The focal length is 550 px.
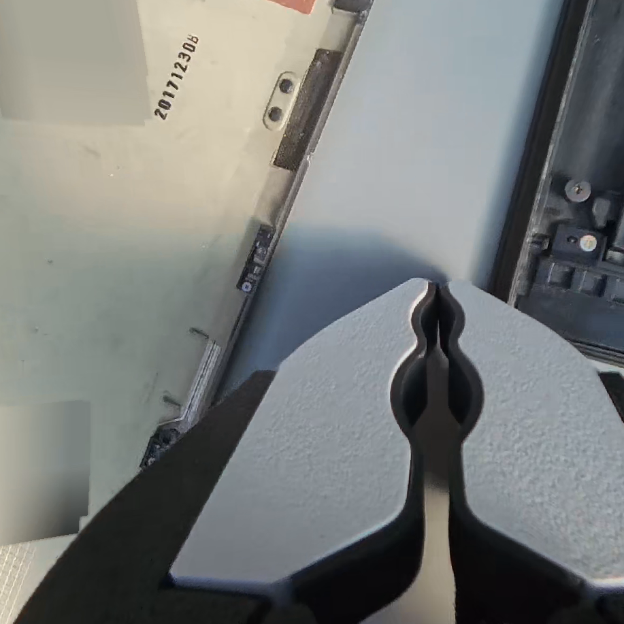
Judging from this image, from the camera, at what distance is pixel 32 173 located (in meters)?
0.184

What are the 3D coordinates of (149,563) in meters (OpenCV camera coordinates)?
(-0.018, 0.030, 0.070)

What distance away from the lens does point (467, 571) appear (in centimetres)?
7.0

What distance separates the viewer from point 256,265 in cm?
15.6

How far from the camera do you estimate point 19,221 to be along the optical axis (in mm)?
185

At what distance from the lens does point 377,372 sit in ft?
0.307

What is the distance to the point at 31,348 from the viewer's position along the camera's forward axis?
0.601ft

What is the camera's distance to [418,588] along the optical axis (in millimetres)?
142

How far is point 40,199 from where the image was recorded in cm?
18.3

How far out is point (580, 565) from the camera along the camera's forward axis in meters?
0.058
